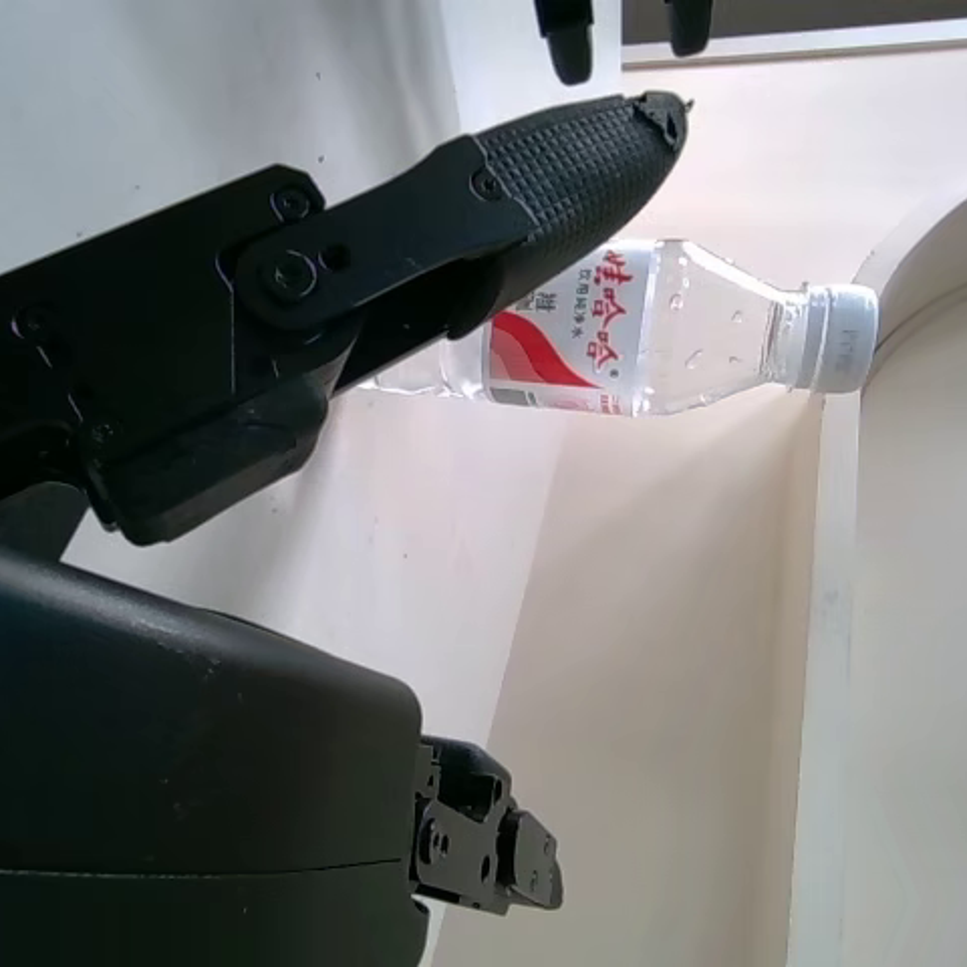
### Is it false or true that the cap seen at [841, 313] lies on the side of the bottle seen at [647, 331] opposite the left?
true

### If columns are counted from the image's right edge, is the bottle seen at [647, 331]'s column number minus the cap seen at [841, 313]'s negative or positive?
positive

